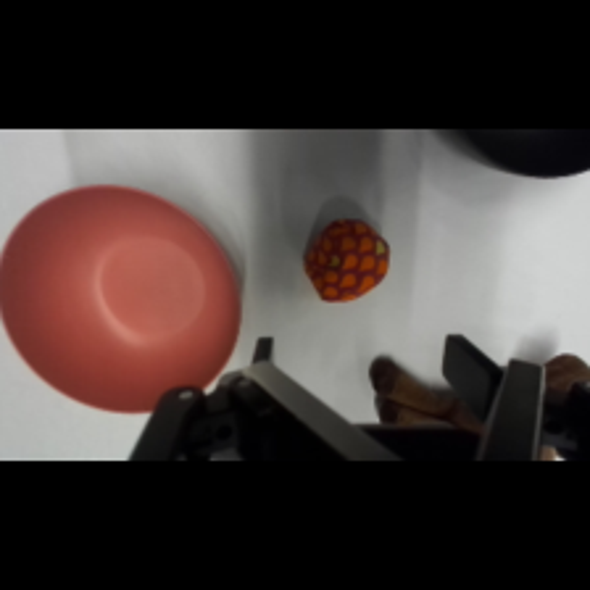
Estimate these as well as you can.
Operator: Which is the more faraway one, the pink bowl or the small red-orange round ball?
Robot: The pink bowl.
Operator: Tell me how wide the small red-orange round ball is. In centimetres, please.
Robot: About 6.6 cm.
